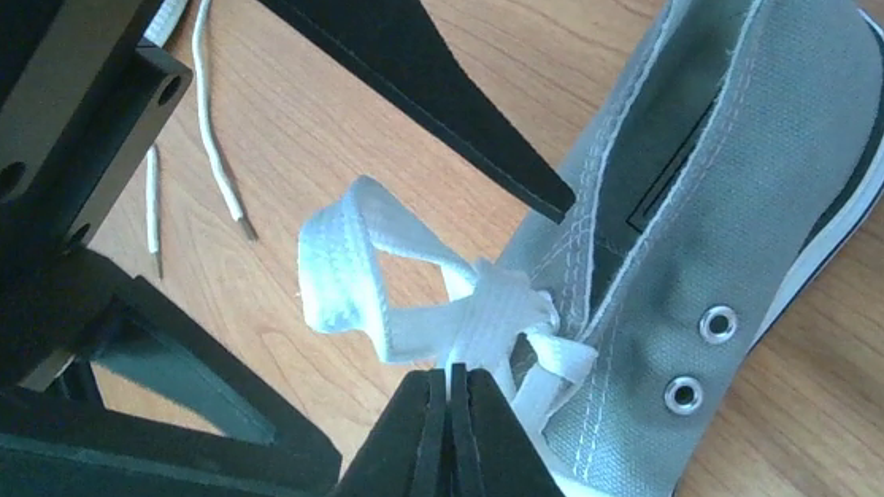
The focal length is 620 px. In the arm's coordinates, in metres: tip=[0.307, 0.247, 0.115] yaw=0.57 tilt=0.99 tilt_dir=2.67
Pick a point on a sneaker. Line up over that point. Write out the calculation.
Sneaker: at (741, 148)
Spot straight below the gripper: (577, 405)
Error right in the picture ≈ 0.038 m
Error up in the picture ≈ 0.050 m
Picture right, in the arm's axes = (cos(yaw), sin(yaw)) = (cos(0.57), sin(0.57)) = (0.842, 0.540)
Picture up, in the arm's axes = (-sin(yaw), cos(yaw)) = (-0.540, 0.842)
Move = error right * picture right + error up * picture up = 0.038 * (0.842, 0.540) + 0.050 * (-0.540, 0.842) = (0.005, 0.063) m
New position = tip + move = (0.307, 0.247) + (0.005, 0.063) = (0.312, 0.310) m
Distance to move = sqrt(0.005^2 + 0.063^2) = 0.063 m
Lined up before the move (within 0.02 m)? 0.063 >= 0.02, so no
